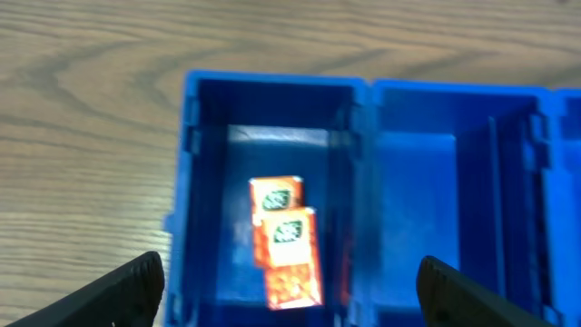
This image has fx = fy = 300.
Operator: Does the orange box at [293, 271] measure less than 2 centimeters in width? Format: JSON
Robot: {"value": false}
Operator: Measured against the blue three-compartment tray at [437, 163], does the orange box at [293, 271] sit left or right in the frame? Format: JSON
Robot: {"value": "left"}
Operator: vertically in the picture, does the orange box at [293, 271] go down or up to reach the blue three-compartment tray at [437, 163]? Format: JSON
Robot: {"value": "up"}
